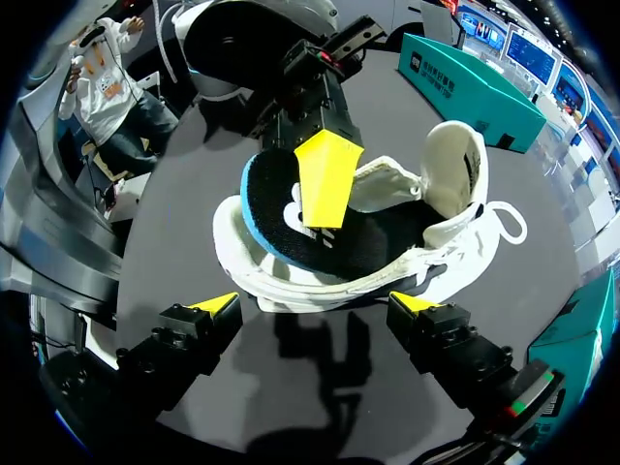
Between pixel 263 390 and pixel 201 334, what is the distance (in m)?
0.16

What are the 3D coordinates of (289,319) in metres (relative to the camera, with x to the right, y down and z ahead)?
(-0.023, 0.096, 0.190)

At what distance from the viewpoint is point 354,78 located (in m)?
0.42

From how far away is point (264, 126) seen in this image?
0.448 feet

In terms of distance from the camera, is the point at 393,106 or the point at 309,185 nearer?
the point at 309,185

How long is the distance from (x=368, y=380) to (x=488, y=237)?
0.617 feet

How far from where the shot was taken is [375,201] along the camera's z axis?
0.494ft

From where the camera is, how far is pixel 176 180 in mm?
287

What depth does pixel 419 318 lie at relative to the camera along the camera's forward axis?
0.07 metres

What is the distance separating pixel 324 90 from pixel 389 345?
0.716 ft

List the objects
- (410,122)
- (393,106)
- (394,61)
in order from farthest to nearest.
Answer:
(394,61) → (393,106) → (410,122)

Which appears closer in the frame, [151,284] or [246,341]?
[246,341]

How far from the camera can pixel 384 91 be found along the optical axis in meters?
0.39

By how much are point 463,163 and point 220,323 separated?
0.491 ft

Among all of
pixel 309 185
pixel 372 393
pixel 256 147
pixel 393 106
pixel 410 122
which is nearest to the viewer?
pixel 309 185

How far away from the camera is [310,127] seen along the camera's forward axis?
83mm

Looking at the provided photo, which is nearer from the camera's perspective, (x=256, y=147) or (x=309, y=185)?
(x=309, y=185)

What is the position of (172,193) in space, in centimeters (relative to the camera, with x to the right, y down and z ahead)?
(-22.5, -4.9, 27.5)

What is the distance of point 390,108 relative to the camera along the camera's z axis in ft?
1.15

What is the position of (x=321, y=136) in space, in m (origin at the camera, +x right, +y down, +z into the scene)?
(0.004, -0.036, 0.079)

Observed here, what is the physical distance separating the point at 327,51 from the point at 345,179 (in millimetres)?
78

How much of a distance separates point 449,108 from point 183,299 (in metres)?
0.56

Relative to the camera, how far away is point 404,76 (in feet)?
1.48
